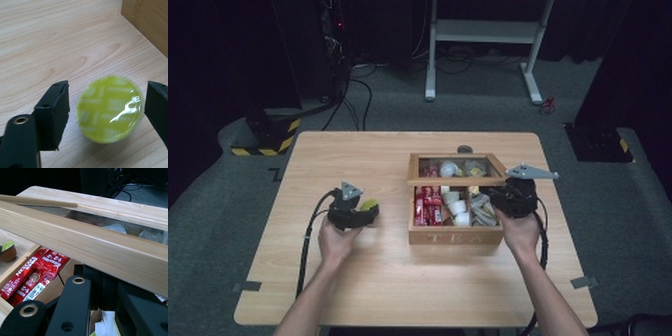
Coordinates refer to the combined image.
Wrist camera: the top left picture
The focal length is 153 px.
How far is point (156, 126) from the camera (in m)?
0.088
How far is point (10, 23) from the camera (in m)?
0.230
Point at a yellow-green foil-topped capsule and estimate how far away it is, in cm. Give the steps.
Position in the image: (109, 108)
Opposite edges: (85, 89), (133, 128)
Apparent span = √((133 - 85)² + (128 - 89)²) = 62 px
Physical span ≈ 4.3 cm
Distance from the camera = focal length · physical span / apparent span = 153 · 4.3 / 62 = 10.6 cm
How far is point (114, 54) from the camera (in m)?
0.193
